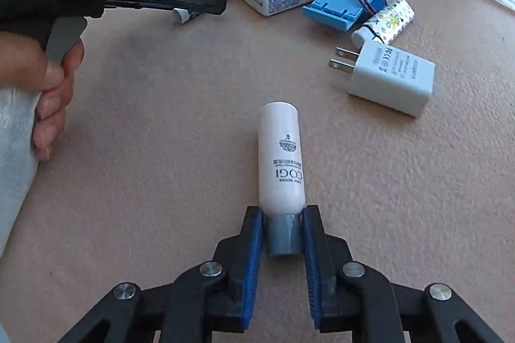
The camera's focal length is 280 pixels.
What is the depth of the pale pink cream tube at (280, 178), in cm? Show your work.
Physical size ≈ 2.0 cm
Endpoints: (258, 179), (303, 178)
Apparent size = √((303 − 258)² + (179 − 178)²) = 45 px
Distance = focal length × physical size / apparent size = 280 × 2.0 / 45 = 12.4 cm
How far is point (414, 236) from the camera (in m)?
0.118
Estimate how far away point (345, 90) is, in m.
0.167
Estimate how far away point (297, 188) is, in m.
0.117
